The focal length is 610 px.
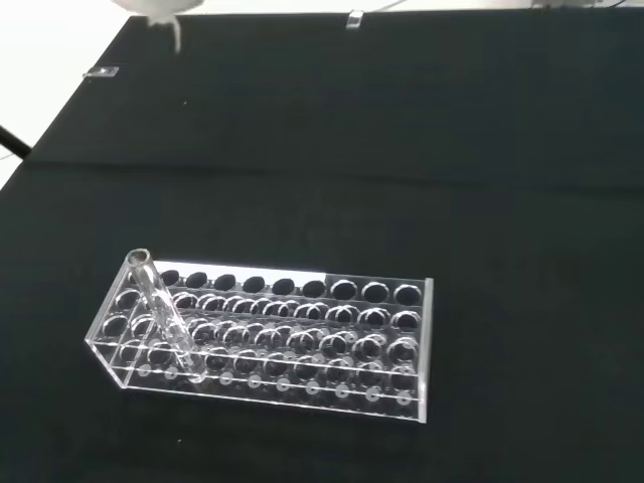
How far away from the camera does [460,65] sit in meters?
0.757

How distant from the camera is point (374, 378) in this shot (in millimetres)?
484

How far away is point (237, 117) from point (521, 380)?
0.446 metres

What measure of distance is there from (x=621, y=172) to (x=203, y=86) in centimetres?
49.8

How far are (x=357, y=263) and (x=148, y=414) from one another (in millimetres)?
221

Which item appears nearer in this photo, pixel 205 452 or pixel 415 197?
pixel 205 452

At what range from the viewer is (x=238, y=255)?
593 millimetres

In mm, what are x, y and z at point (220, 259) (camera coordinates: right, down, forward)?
(-100, 16, 591)

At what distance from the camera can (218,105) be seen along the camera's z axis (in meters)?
0.756

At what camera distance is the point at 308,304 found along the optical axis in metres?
0.530

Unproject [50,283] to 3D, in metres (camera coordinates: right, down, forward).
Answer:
(-0.262, 0.039, 0.593)

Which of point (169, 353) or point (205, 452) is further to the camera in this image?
point (169, 353)

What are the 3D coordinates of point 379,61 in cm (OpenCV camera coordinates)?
(6.9, -22.9, 78.2)

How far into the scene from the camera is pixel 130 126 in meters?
0.747

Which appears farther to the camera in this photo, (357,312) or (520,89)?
(520,89)

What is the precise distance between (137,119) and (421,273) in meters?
0.414

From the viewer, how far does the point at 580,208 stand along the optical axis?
58.6 cm

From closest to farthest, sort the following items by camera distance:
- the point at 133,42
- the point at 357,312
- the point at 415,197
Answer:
the point at 357,312 → the point at 415,197 → the point at 133,42

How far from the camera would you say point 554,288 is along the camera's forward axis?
53.0cm

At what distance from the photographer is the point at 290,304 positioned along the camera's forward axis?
53.2cm

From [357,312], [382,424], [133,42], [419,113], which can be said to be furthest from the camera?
[133,42]

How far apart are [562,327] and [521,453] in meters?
0.116

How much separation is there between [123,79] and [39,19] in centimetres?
26.4
